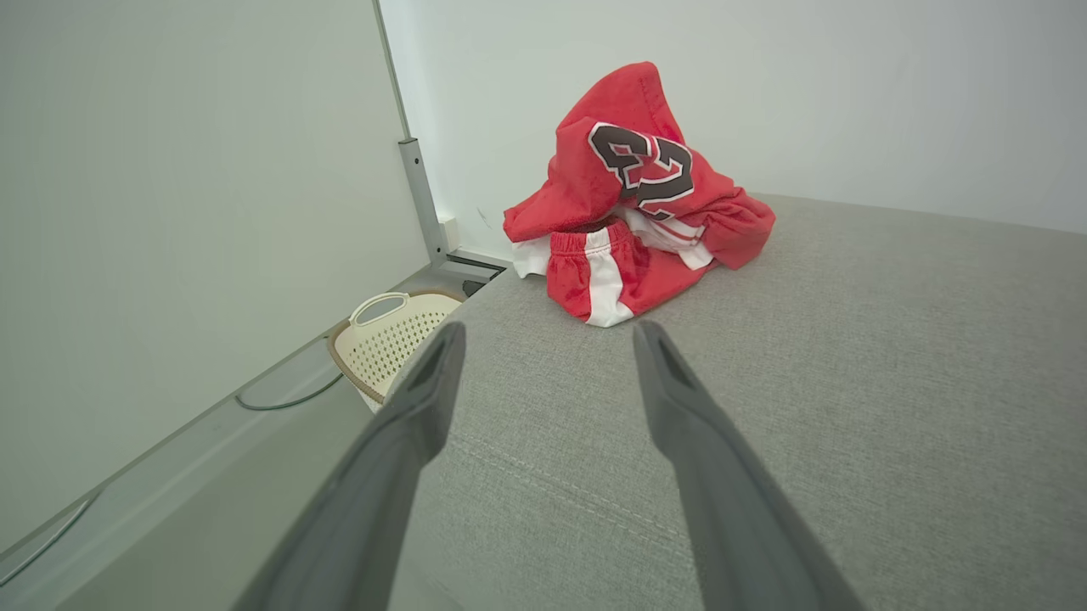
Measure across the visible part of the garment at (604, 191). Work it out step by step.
Physical span ~ 15.4 cm
Edges: (556, 131), (682, 288)
Apparent span = sqrt((682 - 556)**2 + (288 - 131)**2) = 201 px
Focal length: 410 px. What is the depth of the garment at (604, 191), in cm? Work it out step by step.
Depth = focal length * physical span / apparent span = 410 * 15.4 / 201 = 31.4 cm
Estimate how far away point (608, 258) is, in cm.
32.0
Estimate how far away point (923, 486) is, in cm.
19.9
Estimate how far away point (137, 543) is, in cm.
61.3
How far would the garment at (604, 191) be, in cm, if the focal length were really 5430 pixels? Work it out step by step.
Depth = focal length * physical span / apparent span = 5430 * 15.4 / 201 = 416.0 cm
